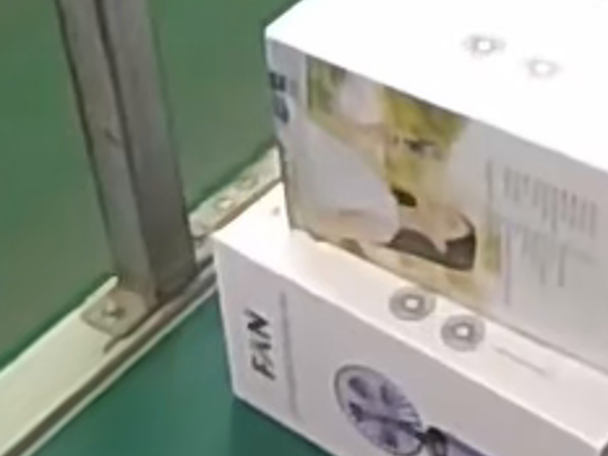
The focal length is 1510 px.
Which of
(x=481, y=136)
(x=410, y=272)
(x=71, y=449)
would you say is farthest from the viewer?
(x=71, y=449)

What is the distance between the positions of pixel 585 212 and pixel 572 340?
0.062 meters

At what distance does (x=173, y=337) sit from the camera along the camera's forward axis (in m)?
0.698

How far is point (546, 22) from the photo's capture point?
0.546 metres

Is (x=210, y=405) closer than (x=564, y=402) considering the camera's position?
No

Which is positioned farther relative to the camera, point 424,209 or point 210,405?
point 210,405

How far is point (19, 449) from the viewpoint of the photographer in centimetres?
66.3

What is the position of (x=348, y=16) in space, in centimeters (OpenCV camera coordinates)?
(1.6, -7.7, 54.9)

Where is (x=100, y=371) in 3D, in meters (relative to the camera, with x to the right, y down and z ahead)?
(-0.092, 0.065, 0.690)

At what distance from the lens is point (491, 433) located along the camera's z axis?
0.563 meters

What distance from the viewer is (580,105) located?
51.0cm

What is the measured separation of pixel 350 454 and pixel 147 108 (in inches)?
6.78

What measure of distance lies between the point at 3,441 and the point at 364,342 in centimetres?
18.0

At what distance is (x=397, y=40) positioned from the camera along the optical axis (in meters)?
0.540

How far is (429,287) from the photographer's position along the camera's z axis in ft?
1.899

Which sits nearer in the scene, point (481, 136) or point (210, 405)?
point (481, 136)

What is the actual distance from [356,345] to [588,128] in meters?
0.140

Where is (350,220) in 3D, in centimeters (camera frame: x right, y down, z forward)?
(1.8, -0.3, 59.3)

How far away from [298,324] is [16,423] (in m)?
0.147

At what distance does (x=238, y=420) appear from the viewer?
668 mm

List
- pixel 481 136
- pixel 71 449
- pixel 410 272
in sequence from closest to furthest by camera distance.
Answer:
1. pixel 481 136
2. pixel 410 272
3. pixel 71 449

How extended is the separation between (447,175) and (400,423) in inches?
4.50

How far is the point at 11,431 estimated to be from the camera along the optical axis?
66.9cm
